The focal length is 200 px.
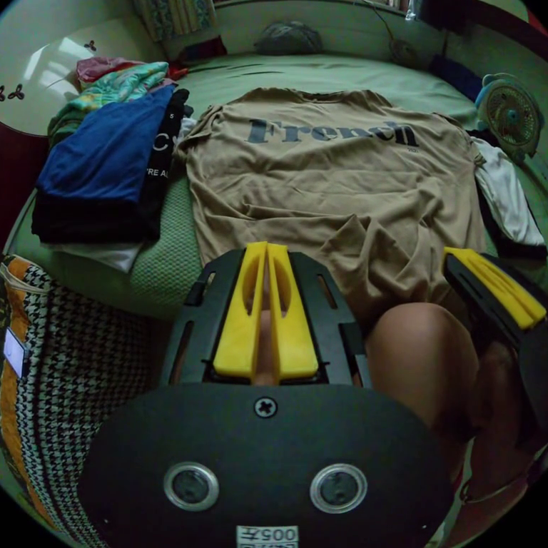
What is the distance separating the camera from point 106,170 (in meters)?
0.346

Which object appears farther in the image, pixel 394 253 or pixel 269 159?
pixel 269 159

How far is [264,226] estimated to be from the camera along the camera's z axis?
1.301 ft

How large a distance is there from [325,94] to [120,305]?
39.25 inches

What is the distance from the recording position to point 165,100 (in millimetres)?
394

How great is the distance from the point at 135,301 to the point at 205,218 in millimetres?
276

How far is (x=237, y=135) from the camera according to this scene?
19.52 inches

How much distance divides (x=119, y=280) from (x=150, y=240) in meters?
0.131

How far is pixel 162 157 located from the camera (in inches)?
16.39

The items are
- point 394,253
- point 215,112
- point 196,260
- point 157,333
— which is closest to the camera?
point 394,253

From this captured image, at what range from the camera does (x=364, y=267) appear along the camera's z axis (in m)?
0.316

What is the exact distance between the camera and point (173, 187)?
18.18 inches

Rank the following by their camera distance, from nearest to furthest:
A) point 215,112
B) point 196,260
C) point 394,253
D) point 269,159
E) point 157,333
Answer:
point 394,253 → point 196,260 → point 269,159 → point 215,112 → point 157,333

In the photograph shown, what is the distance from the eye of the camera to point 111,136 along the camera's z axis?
0.348 m

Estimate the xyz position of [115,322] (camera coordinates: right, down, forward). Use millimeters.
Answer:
(-658, 215, 670)

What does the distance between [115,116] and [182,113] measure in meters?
0.221

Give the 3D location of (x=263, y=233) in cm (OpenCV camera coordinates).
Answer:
(-2.0, -8.1, 39.3)

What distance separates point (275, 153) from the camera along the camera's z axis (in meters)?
0.462

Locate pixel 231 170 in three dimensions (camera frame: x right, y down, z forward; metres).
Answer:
(-0.108, -0.263, 0.462)

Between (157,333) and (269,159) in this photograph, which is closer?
(269,159)

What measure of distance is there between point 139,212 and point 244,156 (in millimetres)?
300

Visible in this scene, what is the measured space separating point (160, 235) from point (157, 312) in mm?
188

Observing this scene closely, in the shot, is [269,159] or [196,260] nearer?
[196,260]
